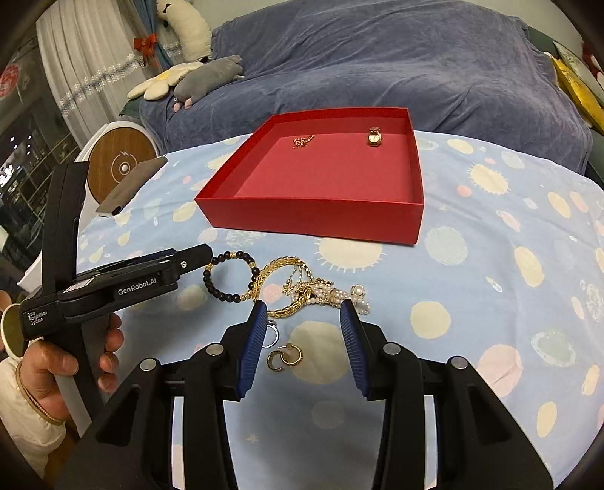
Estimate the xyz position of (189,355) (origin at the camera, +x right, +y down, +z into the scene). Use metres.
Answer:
(-0.104, 0.102, 0.178)

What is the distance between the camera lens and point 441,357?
0.136 m

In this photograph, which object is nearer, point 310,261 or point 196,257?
point 196,257

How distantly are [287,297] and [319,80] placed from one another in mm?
825

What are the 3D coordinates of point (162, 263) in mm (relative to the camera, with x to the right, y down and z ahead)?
(-87, 11, 126)

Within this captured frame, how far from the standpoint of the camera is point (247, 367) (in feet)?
0.236

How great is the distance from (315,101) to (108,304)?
0.843 meters

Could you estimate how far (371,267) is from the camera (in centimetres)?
20.0

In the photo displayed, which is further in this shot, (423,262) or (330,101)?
(330,101)

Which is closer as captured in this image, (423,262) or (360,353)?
(360,353)

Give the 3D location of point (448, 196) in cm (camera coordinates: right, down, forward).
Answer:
(17.1, -5.7, 22.9)

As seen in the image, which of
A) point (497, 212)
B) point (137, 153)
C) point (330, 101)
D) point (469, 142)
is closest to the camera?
point (497, 212)

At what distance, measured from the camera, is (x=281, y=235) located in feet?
0.812

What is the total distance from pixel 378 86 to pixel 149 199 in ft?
2.461

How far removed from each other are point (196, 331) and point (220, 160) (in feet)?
1.075

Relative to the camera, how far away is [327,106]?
0.715 m

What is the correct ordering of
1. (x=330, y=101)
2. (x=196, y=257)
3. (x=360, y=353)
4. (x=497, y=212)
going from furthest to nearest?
(x=330, y=101), (x=497, y=212), (x=196, y=257), (x=360, y=353)

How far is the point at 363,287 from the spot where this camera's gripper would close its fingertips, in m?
0.078

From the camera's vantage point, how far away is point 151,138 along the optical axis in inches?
38.92

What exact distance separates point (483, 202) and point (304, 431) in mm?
294

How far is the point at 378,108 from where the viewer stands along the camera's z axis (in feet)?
1.019

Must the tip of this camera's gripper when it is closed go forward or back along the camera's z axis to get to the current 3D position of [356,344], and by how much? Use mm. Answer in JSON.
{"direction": "back", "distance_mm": 46}

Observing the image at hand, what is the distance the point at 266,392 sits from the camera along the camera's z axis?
5.87 inches

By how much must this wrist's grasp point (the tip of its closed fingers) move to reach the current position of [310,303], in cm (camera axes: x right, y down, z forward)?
(0.6, 1.2, 6.1)

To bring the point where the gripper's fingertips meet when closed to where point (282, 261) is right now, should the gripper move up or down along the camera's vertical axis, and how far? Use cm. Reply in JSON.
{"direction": "up", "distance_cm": 2.1}

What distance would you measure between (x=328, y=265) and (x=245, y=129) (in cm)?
87.1

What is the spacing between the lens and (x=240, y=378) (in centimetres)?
6.4
